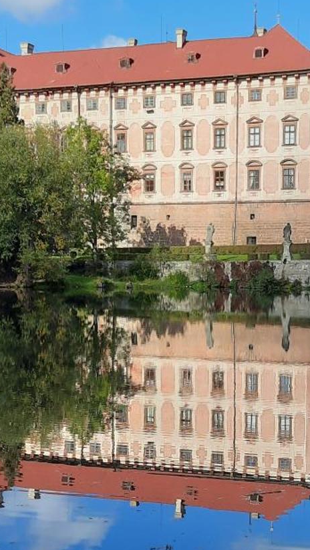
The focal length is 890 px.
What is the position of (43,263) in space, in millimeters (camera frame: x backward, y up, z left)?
(-45866, 533, 5654)

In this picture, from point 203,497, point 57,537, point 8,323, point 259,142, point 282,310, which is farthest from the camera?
point 259,142

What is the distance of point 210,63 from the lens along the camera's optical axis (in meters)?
59.4

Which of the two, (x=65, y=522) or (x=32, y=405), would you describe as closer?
(x=65, y=522)

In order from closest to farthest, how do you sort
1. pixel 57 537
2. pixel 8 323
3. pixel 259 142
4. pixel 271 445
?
1. pixel 57 537
2. pixel 271 445
3. pixel 8 323
4. pixel 259 142

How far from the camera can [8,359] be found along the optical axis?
65.8ft

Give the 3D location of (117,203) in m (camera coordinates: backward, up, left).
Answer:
(-59.49, 4.62, 2.46)

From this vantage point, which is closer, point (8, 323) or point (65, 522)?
point (65, 522)

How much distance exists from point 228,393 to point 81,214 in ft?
103

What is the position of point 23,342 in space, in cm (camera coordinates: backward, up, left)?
(-2369, -180, 348)

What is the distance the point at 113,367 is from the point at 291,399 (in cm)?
515

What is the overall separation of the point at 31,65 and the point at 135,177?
1225 centimetres

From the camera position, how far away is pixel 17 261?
1843 inches

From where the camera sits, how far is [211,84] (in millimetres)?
58634

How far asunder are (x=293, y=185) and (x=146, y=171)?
10253mm

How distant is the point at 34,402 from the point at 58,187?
104ft

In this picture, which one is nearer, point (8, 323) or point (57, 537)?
point (57, 537)

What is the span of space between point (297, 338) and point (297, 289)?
2273 centimetres

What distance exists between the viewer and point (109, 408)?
14.8 m

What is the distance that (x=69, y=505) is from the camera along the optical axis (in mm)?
9462

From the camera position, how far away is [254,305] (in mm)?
42476

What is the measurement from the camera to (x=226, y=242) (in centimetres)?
5830

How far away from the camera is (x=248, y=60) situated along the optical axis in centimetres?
5822
